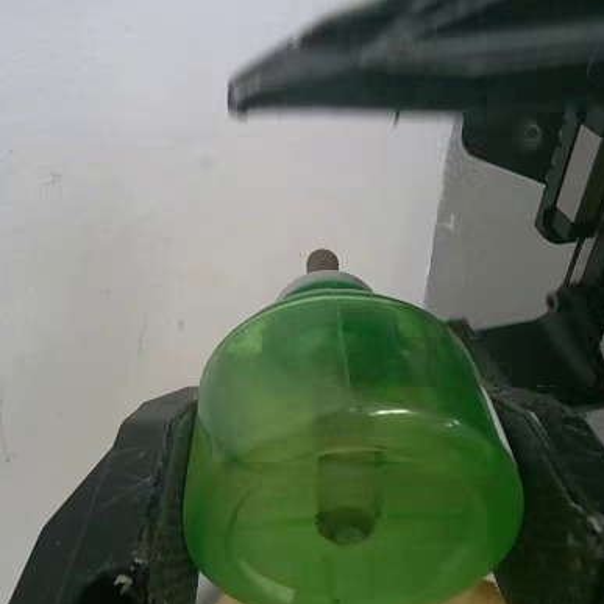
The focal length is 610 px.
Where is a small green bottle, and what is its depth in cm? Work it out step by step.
Location: (355, 493)
Edge pixels: (195, 427), (516, 475)
Size in the image = sqrt((516 - 195)^2 + (475 - 427)^2) = 325 px
Real size ≈ 4.0 cm
Depth = focal length * real size / size in the image = 610 * 4.0 / 325 = 7.5 cm
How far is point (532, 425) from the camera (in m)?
0.07
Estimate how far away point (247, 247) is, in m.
0.33
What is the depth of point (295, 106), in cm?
7.6
